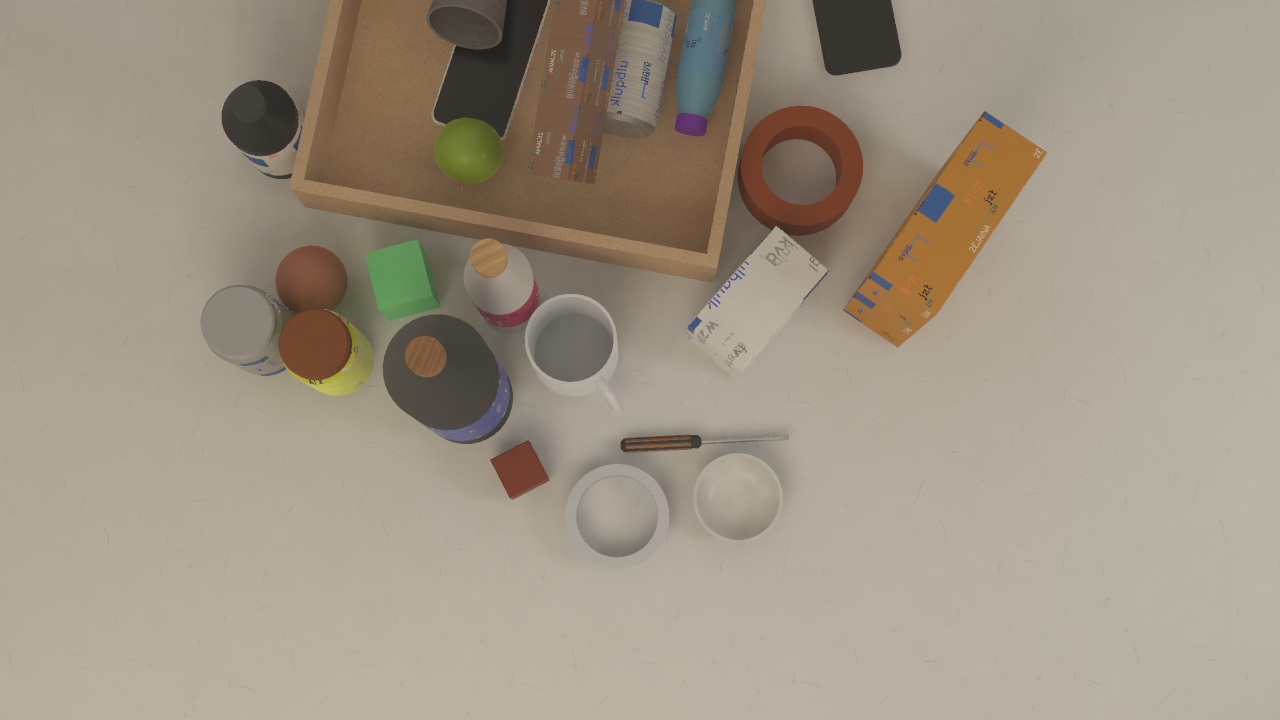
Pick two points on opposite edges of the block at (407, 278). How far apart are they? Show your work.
True span ≈ 5.5 cm
Opposite edges: (373, 288), (431, 272)
Apparent span = sqrt((431 - 373)^2 + (288 - 272)^2) = 60 px
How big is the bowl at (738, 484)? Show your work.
True span ≈ 8.3 cm
Opposite edges: (738, 453), (738, 542)
Apparent span = 542 - 453 = 89 px
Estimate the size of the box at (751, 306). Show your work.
True span ≈ 13.1 cm
Opposite edges: (709, 356), (803, 248)
Apparent span = sqrt((803 - 709)^2 + (356 - 248)^2) = 143 px
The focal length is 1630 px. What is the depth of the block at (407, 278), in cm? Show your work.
Distance from the camera = focal length * true span / apparent span = 1630 * 5.5 / 60 = 149.4 cm
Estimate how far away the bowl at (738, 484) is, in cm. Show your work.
Distance from the camera = focal length * true span / apparent span = 1630 * 8.3 / 89 = 152.0 cm
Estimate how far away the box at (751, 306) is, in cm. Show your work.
Distance from the camera = focal length * true span / apparent span = 1630 * 13.1 / 143 = 149.3 cm
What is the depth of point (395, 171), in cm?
157.6
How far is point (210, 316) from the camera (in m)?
1.44
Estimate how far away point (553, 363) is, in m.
1.55
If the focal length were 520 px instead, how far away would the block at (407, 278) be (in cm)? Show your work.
Distance from the camera = focal length * true span / apparent span = 520 * 5.5 / 60 = 47.7 cm
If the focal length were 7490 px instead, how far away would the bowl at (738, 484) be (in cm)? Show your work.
Distance from the camera = focal length * true span / apparent span = 7490 * 8.3 / 89 = 698.5 cm
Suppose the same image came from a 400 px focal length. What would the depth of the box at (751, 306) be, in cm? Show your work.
Distance from the camera = focal length * true span / apparent span = 400 * 13.1 / 143 = 36.6 cm
